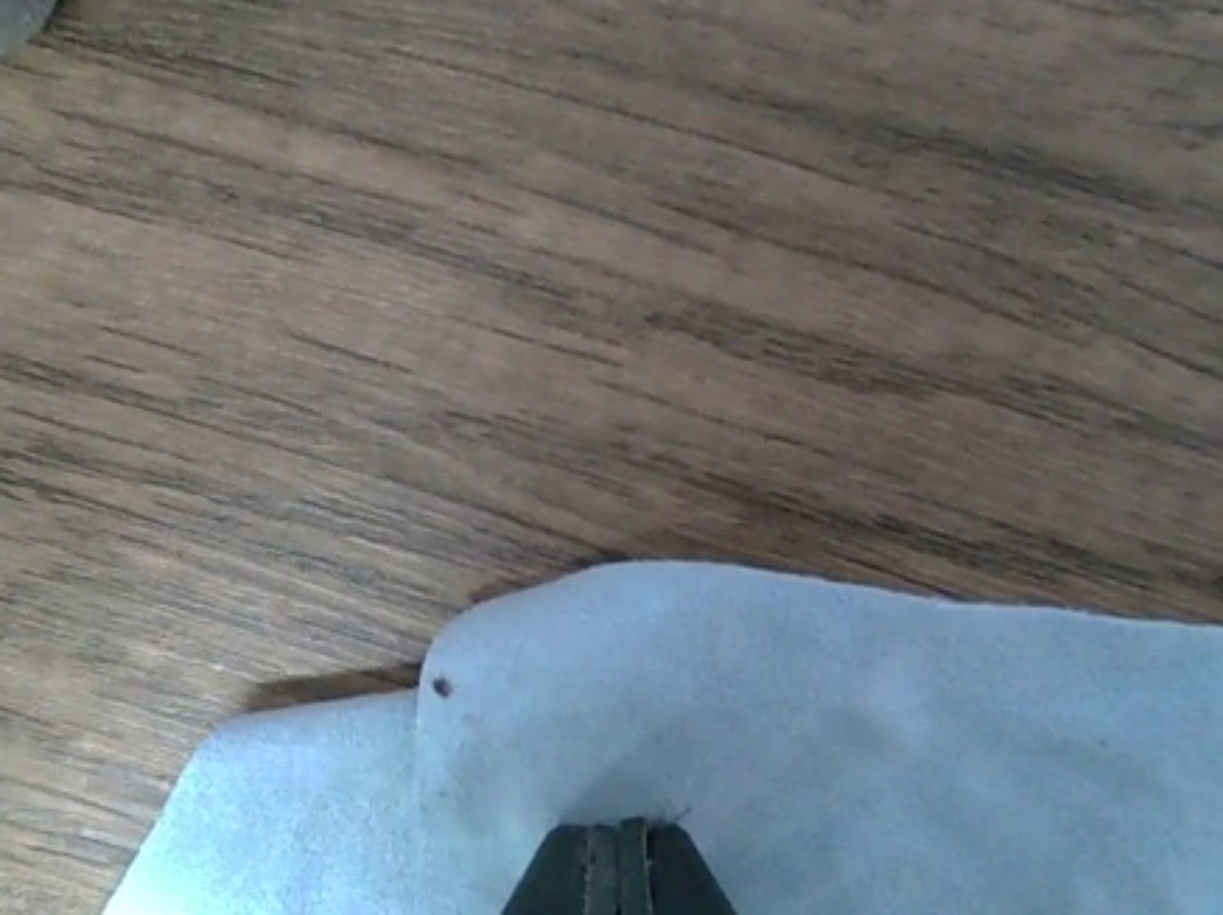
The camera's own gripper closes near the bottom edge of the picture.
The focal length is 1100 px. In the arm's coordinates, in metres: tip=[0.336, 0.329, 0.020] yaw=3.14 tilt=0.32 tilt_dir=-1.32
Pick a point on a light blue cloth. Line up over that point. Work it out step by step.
Light blue cloth: at (1109, 888)
Spot straight below the gripper: (614, 889)
Gap right in the image ≈ 0.041 m
Gap up in the image ≈ 0.003 m
Image right, in the arm's axes = (cos(yaw), sin(yaw)) = (cos(3.14), sin(3.14)) = (-1.000, 0.002)
Image up, in the arm's axes = (-sin(yaw), cos(yaw)) = (-0.002, -1.000)
Move = gap right × image right + gap up × image up = 0.041 × (-1.000, 0.002) + 0.003 × (-0.002, -1.000) = (-0.041, -0.003) m
Target = tip + move = (0.336, 0.329) + (-0.041, -0.003) = (0.295, 0.326) m
Length of the move = √((-0.041)² + (-0.003)²) = 0.041 m
Lined up before moving (within 0.02 m)? 0.041 ≥ 0.02, so no
